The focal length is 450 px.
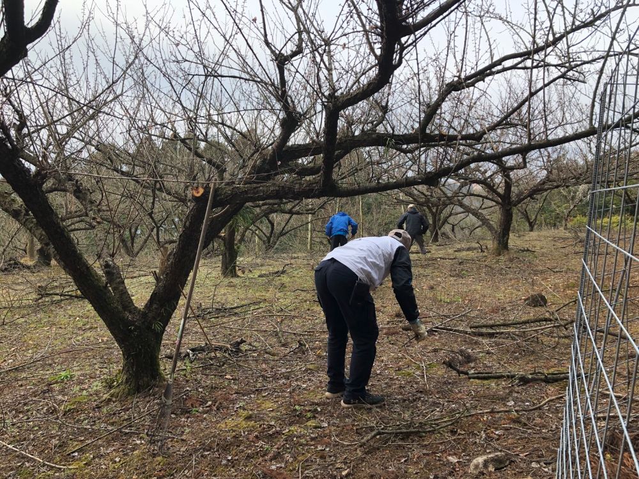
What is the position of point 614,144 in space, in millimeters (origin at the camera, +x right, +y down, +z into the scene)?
(2441, -786, 3709)

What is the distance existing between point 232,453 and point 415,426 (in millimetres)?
1282

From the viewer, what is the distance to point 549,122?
7.70m

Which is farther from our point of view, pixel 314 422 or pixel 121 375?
pixel 121 375

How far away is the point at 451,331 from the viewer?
210 inches

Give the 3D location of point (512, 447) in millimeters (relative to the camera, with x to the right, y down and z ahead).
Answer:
(1215, 1312, 2826)

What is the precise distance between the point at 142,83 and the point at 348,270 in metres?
3.34

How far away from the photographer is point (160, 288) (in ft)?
13.1

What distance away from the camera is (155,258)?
33.4ft

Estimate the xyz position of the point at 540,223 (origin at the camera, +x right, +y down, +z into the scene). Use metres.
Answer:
(11.93, -0.85, 24.22)

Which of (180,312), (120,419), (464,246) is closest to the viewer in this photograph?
(120,419)

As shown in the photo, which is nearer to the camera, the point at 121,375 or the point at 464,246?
the point at 121,375

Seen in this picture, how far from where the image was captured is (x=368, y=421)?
3.33m

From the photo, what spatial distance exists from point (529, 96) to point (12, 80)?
3.81m

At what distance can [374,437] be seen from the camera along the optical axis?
3.07 metres

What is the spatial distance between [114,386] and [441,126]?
4.08 m

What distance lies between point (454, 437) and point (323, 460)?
90 cm

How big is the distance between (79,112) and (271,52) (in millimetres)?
1811

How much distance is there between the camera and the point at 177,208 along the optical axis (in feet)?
23.7

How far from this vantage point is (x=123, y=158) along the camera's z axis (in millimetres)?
5023

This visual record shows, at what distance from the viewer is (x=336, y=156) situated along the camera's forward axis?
483 cm

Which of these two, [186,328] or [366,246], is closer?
[366,246]

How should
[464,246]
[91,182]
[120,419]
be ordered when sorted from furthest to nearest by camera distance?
[464,246] > [91,182] > [120,419]
